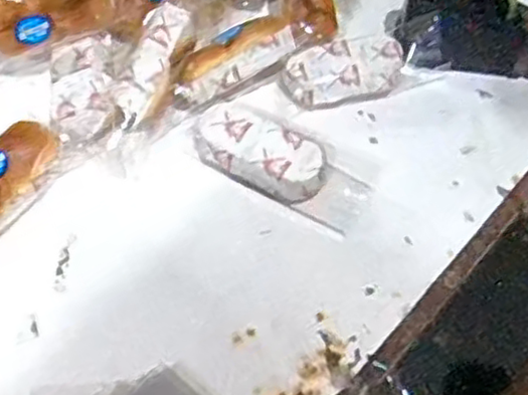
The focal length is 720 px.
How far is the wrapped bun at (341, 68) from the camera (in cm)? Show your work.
Edges: (279, 85), (404, 58)
True size ≈ 15.2 cm
Size in pixels = sqrt((404 - 279)^2 + (85 - 58)^2) = 128 px
Distance from the camera = focal length * true size / size in pixels = 720 * 15.2 / 128 = 85.5 cm
